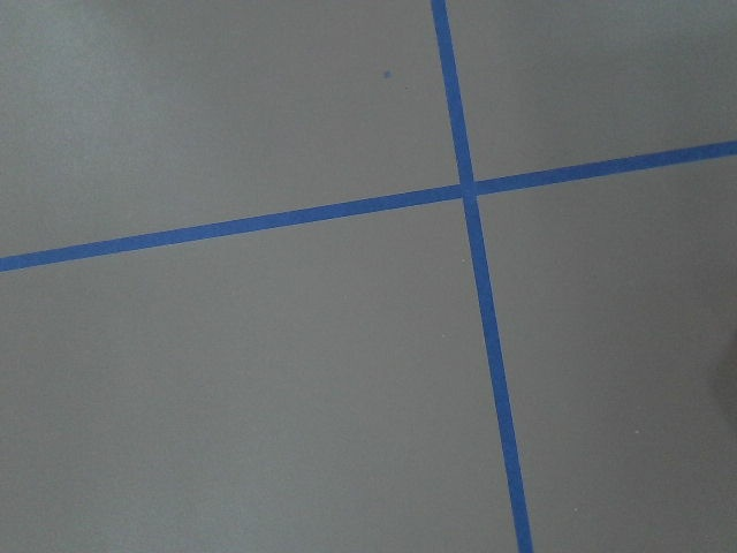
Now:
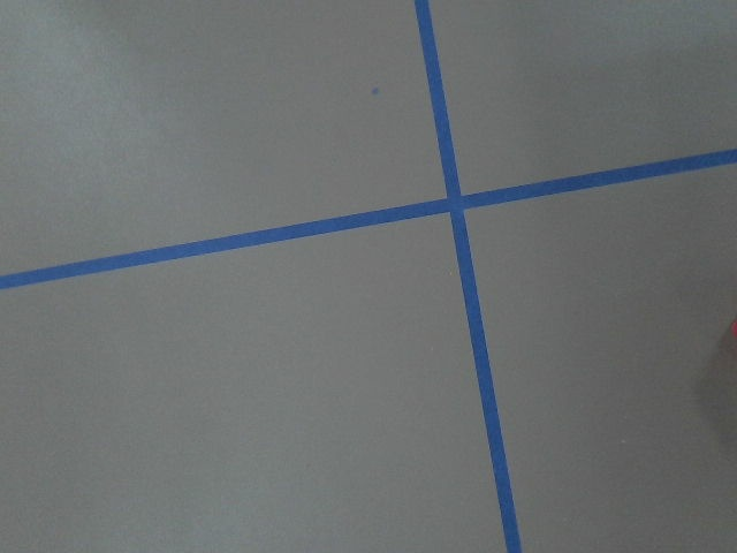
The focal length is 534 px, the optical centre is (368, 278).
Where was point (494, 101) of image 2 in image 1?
[508, 86]
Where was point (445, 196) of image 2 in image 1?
[457, 182]
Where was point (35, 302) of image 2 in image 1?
[36, 286]
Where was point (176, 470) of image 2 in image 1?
[180, 459]
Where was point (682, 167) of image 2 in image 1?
[698, 155]
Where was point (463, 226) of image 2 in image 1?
[476, 212]
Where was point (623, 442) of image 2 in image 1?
[636, 434]
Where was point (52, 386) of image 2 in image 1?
[53, 372]
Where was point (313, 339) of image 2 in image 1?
[322, 326]
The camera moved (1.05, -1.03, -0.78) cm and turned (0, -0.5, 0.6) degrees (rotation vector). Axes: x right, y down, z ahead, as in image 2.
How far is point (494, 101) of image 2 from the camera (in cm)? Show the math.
Match in image 1: (508, 86)
Lens distortion: small
With the camera's turn undone = (508, 86) rotated by (0, 0.5, -0.6) degrees = (511, 84)
Disparity in x = 511 - 494 = 17 px
Pixels from centre = 511 - 368 = 143 px
Depth = (focal length * move right - pixels from centre * move ahead) / disparity = (534 * 1.05 - 143 * (-0.78)) / 17 = (560.7 - (-111.54)) / 17 = 672.24 / 17 = 39.5 cm
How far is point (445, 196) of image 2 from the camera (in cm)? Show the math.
Match in image 1: (457, 182)
Lens distortion: small
With the camera's turn undone = (457, 182) rotated by (0, 0.5, -0.6) degrees = (461, 181)
Disparity in x = 461 - 445 = 16 px
Pixels from centre = 461 - 368 = 93 px
Depth = (focal length * move right - pixels from centre * move ahead) / disparity = (534 * 1.05 - 93 * (-0.78)) / 16 = (560.7 - (-72.54)) / 16 = 633.24 / 16 = 39.6 cm
